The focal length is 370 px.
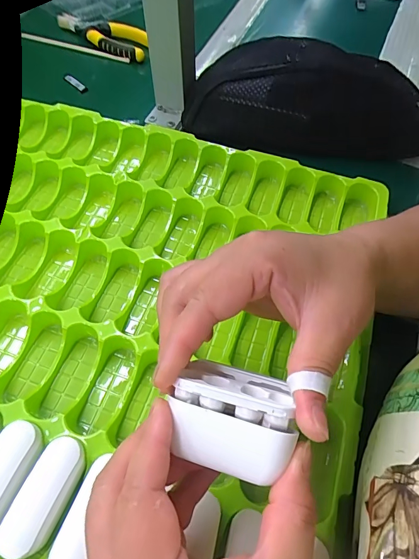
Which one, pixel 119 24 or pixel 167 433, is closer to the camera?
pixel 167 433

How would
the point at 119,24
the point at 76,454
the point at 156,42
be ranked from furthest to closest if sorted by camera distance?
the point at 119,24 > the point at 156,42 > the point at 76,454

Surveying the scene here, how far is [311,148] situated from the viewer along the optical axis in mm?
419

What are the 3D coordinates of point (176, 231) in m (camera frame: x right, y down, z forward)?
(-0.033, -0.048, 0.369)

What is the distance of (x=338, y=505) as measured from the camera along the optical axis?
0.773 feet

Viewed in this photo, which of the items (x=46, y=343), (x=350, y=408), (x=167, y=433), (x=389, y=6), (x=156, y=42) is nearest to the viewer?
(x=167, y=433)

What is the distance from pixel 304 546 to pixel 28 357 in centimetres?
23.9

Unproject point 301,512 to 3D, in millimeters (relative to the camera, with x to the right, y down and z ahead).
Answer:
(39, 100, 160)

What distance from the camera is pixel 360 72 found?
0.369 metres

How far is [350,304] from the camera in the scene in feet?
0.616

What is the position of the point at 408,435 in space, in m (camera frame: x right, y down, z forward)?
(0.104, 0.082, 0.195)

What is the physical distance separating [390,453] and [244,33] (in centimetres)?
57.6

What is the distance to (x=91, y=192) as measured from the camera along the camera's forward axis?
1.246ft

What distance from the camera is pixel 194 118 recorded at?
16.30 inches

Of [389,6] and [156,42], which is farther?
[389,6]

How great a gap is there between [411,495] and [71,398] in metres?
0.229

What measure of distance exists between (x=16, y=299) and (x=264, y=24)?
2.113 feet

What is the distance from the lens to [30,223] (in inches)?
13.37

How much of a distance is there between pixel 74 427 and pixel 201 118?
0.331 meters

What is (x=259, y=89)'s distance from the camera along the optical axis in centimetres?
37.8

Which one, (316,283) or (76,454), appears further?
(76,454)

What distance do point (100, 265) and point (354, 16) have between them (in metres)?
0.610

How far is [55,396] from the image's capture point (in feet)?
0.938
